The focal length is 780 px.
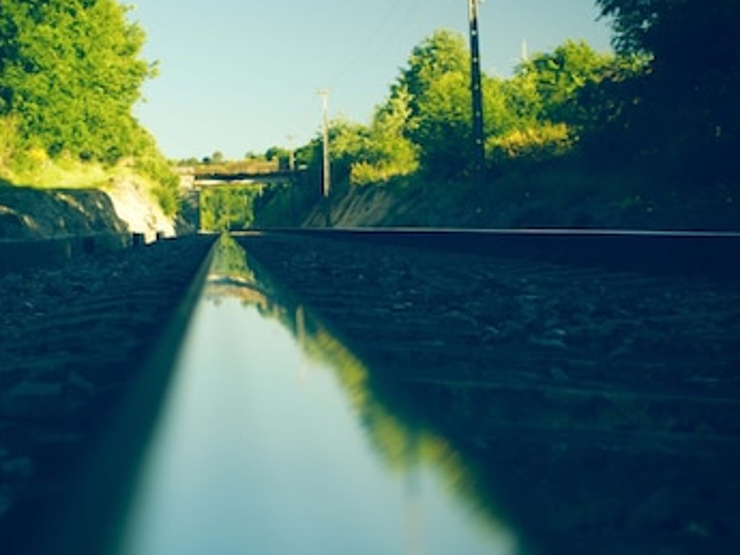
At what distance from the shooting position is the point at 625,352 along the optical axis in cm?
323

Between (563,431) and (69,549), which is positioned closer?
(69,549)

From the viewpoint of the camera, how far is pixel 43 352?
11.0 ft

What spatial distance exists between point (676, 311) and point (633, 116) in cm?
2148

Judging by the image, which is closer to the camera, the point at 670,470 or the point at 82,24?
the point at 670,470

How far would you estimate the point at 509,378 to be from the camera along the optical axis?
2613mm

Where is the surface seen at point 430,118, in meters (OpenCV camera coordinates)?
(3.20, -8.74, 43.42)

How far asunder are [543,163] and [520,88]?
83.3 ft

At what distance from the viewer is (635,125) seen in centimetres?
2465

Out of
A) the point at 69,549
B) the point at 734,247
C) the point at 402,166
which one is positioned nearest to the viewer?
the point at 69,549

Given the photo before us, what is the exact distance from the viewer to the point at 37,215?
21236mm

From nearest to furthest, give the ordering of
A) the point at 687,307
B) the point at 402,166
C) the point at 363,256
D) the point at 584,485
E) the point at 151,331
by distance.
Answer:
the point at 584,485
the point at 151,331
the point at 687,307
the point at 363,256
the point at 402,166

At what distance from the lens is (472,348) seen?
3.33 metres

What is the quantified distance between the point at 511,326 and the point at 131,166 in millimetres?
53051

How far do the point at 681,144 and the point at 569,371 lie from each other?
73.8ft

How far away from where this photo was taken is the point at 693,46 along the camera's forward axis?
21971mm

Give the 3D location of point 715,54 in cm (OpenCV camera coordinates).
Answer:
(905, -594, 2177)

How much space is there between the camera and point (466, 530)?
112 centimetres

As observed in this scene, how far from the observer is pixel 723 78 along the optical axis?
21.6 metres

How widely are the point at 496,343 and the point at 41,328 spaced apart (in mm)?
2551

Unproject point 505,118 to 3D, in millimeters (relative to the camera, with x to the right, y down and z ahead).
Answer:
(7243, -8697, 43614)

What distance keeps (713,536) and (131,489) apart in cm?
89
